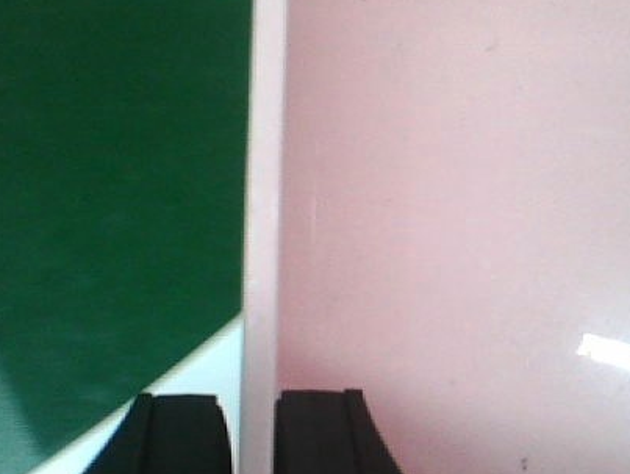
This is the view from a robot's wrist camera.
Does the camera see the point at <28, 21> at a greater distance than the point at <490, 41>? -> Yes.
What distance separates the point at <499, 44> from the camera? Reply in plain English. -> The image puts the point at <499, 44> at a depth of 22.1 centimeters.
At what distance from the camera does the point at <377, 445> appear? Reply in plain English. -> The camera is separated from the point at <377, 445> by 9.3 centimeters.
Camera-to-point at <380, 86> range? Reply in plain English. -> The distance between the lens and the point at <380, 86> is 21.8 centimeters.
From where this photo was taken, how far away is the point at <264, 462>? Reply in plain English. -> The distance between the lens and the point at <264, 462> is 9.6 centimeters.
